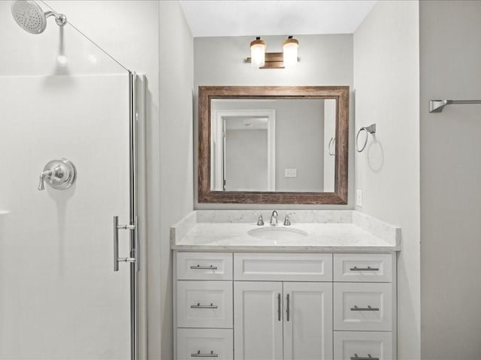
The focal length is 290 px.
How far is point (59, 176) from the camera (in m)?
1.165
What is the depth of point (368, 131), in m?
1.959
